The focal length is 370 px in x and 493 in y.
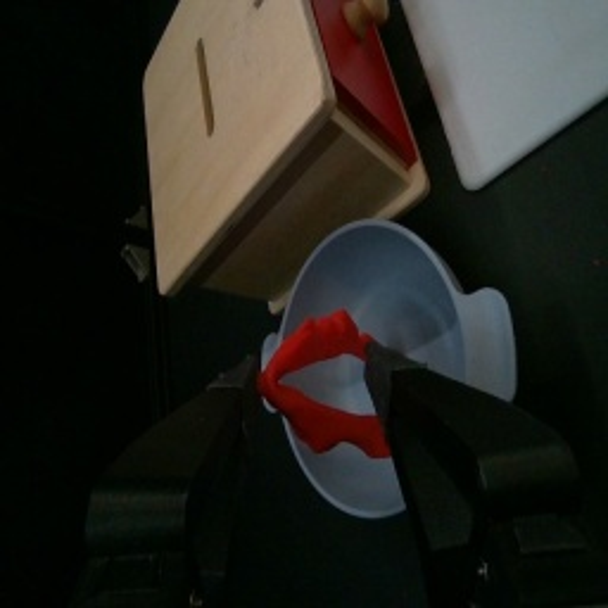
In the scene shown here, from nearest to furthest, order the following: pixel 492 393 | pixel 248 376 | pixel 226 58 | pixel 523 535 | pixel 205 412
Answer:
1. pixel 523 535
2. pixel 205 412
3. pixel 248 376
4. pixel 492 393
5. pixel 226 58

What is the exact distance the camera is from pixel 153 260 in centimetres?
50.5

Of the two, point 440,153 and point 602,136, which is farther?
point 440,153

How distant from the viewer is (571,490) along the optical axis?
0.071 metres

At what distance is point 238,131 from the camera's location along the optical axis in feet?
0.687

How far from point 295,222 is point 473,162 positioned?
0.381ft

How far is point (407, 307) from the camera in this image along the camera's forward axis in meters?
0.250

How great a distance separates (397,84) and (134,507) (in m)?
0.278

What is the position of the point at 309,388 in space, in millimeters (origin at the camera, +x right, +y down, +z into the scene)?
(4, 44, 264)

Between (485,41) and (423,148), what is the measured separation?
6.0 cm

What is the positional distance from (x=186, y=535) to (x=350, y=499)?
0.525 ft

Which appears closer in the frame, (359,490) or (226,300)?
(359,490)

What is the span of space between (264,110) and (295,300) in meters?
0.096

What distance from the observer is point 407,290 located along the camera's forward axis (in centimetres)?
24.8

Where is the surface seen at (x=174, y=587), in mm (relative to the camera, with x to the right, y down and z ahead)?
(-23, 38, 66)

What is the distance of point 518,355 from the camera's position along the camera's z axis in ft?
0.686

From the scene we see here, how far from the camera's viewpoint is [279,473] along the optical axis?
324mm

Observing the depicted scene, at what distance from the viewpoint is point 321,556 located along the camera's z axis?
0.285 m

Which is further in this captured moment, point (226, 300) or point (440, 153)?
point (226, 300)

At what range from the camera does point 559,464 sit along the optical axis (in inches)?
2.84

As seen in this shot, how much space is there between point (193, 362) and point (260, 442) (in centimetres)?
13.3

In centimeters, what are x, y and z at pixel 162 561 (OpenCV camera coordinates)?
(-2.7, 3.6, 6.9)

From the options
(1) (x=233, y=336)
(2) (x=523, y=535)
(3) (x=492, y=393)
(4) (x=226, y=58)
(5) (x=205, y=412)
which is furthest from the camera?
(1) (x=233, y=336)
